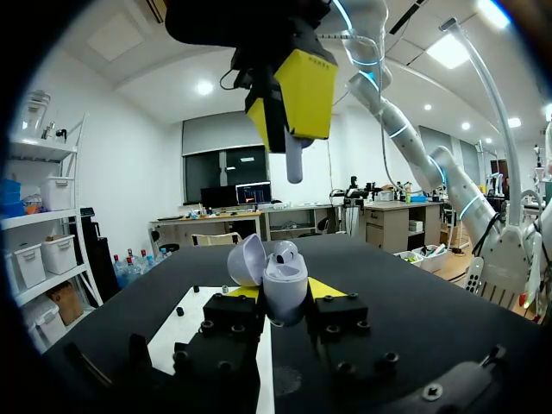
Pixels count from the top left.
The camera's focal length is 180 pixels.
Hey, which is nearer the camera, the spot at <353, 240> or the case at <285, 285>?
the case at <285, 285>
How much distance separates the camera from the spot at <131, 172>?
Maybe 1.8m.
